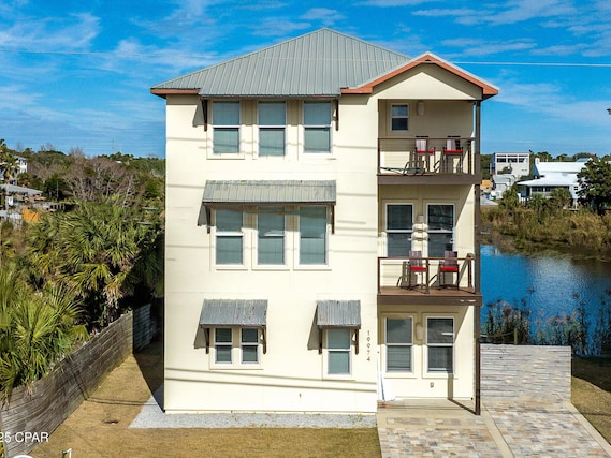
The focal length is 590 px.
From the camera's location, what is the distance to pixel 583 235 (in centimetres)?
4482

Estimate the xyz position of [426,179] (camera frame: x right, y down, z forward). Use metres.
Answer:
(2.73, -1.11, 13.20)

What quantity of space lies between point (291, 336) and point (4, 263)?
1000 centimetres

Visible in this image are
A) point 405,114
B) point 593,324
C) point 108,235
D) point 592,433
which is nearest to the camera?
point 592,433

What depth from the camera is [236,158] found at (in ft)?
44.0

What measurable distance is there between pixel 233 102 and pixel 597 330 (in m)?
14.5

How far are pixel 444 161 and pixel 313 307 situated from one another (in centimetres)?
469

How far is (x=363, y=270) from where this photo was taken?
13354mm

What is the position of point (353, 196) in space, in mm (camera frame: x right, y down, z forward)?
(1102, -735, 13381)

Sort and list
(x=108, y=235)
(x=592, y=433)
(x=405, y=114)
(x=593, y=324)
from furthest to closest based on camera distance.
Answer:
(x=593, y=324)
(x=108, y=235)
(x=405, y=114)
(x=592, y=433)

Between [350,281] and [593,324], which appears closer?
[350,281]

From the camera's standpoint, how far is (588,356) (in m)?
18.2

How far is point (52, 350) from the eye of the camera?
1177cm

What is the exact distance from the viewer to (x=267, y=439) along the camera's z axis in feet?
39.1

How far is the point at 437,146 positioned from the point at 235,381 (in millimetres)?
7345

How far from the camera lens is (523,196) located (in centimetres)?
6906

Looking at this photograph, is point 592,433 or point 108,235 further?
point 108,235

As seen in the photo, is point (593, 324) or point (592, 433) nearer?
point (592, 433)

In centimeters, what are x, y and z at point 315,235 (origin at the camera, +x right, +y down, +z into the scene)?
(22, 15, 1343)

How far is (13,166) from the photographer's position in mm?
53940

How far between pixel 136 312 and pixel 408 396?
9.02 metres

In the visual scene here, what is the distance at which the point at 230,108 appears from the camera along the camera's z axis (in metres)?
13.4

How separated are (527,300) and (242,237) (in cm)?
1635
